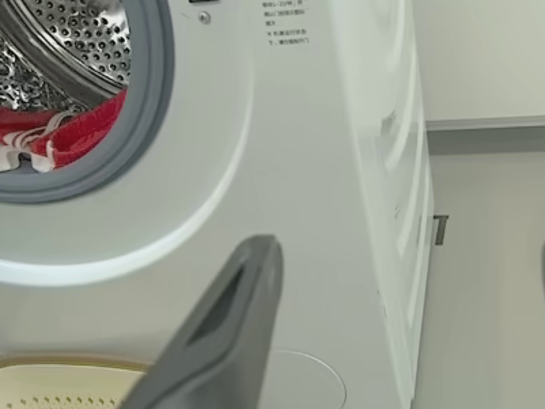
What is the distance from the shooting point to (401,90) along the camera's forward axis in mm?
731

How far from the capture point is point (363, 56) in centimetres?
51.8

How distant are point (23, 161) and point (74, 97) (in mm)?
145

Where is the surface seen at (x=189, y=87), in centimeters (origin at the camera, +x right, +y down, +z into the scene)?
(-6.1, -8.7, 52.5)

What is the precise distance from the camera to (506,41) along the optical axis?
996mm

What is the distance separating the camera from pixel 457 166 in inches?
44.66

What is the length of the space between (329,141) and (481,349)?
37.6 centimetres

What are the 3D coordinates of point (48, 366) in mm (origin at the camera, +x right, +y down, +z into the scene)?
(-212, 156, 669)

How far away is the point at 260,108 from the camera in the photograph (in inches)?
19.62

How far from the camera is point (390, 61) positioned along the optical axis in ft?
2.188

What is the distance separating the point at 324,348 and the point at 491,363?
0.752 feet

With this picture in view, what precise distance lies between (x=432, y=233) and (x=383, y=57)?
1.333 ft

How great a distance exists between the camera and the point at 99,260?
62.3 cm

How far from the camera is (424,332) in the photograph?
2.571ft

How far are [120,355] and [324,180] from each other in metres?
0.287

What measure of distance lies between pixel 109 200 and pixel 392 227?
0.245m

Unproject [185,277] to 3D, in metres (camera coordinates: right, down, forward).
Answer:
(-0.074, 0.064, 0.596)

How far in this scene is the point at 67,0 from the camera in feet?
2.615

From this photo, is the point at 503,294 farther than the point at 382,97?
Yes
